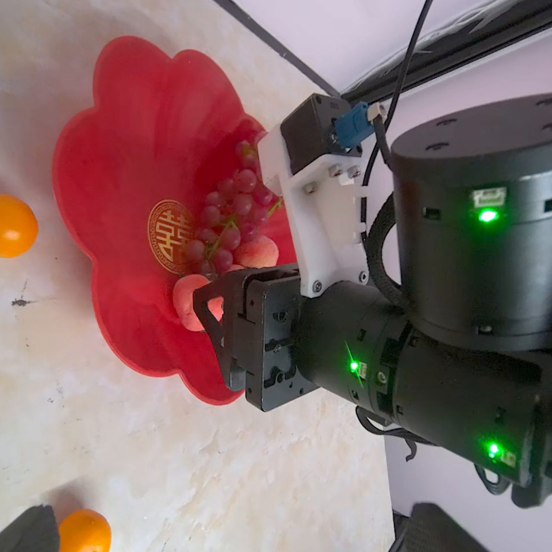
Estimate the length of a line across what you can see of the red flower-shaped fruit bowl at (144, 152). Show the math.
Physical size ≈ 21.0 cm
Edges: (137, 371), (167, 55)
Size in the image = √((167 - 137)² + (371 - 55)²) = 317 px
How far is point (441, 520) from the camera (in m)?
0.08
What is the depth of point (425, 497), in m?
0.70
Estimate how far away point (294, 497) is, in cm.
43.7
